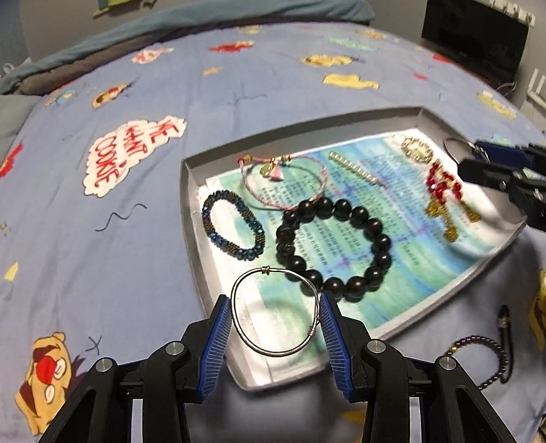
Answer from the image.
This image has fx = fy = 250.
**Question:** Tell me the distance from the camera to the surface at (241, 198). Reply in plain English.
**Answer:** Looking through the camera, the surface at (241, 198) is about 0.214 m away.

**Question:** Let me know the depth of the surface at (147, 169). Reply in plain English.
**Answer:** The surface at (147, 169) has a depth from the camera of 0.245 m.

**Question:** Compute the depth of the surface at (189, 131) in camera coordinates. Reply in plain English.
**Answer:** Measured from the camera, the surface at (189, 131) is 0.285 m away.

**Question:** How far apart are the surface at (147, 169) and the surface at (358, 163) in real space, point to point? Reply in plain English.
**Answer:** The distance from the surface at (147, 169) to the surface at (358, 163) is 0.222 m.

**Question:** Quick one: the surface at (429, 371) or the surface at (358, 163), which is farther out from the camera? Reply in plain English.
**Answer:** Of the surface at (358, 163) and the surface at (429, 371), the one sitting further away is the surface at (358, 163).

**Question:** Along the viewing direction, how far away is the surface at (114, 197)? Reply in plain English.
**Answer:** The distance from the camera to the surface at (114, 197) is 0.223 m.

**Question:** Along the viewing direction, how far away is the surface at (76, 134)? Reply in plain English.
**Answer:** The depth of the surface at (76, 134) is 0.329 m.

